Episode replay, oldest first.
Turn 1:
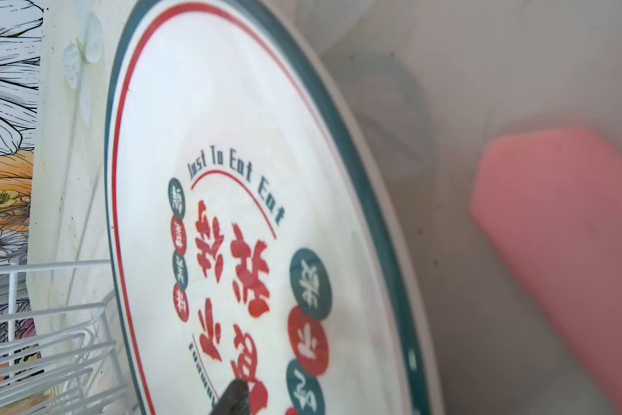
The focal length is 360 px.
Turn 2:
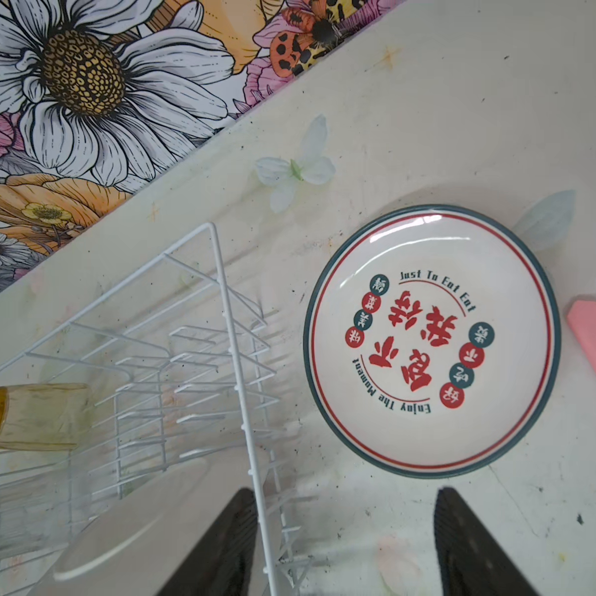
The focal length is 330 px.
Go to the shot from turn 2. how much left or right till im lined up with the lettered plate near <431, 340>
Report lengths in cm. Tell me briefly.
7.4 centimeters right.
